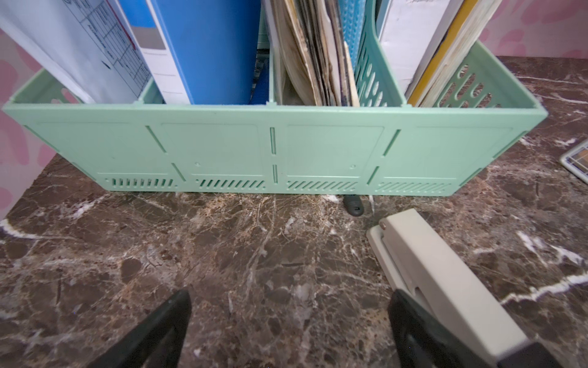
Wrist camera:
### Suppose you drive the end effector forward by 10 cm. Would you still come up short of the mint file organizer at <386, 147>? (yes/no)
no

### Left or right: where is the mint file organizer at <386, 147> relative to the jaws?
right

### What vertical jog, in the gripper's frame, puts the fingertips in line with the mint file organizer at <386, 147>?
4.4 cm up

